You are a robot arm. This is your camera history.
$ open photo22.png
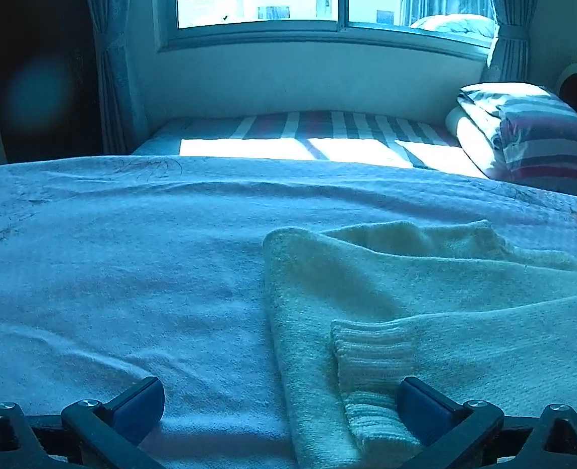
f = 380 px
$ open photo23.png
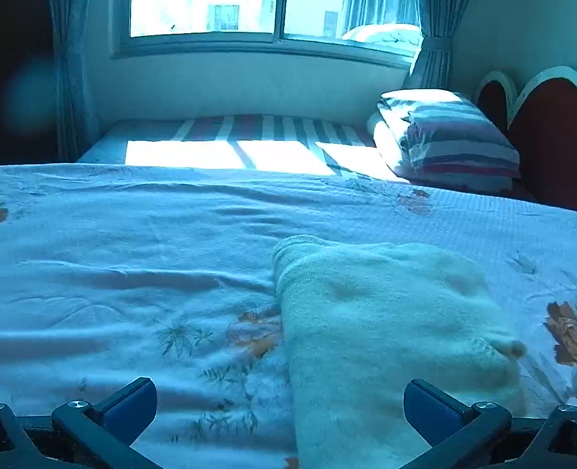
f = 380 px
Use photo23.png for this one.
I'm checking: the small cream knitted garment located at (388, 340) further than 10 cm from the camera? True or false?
True.
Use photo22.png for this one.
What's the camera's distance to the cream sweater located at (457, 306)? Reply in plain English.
The distance between the camera and the cream sweater located at (457, 306) comes out to 19.4 cm.
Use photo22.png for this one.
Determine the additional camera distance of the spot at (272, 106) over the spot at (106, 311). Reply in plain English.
Depth-wise, the spot at (272, 106) exceeds the spot at (106, 311) by 161.6 cm.
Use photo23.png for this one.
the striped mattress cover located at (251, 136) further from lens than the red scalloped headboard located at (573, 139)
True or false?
True.
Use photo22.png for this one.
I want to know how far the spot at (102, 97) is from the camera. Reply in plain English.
The spot at (102, 97) sits 164.1 cm from the camera.
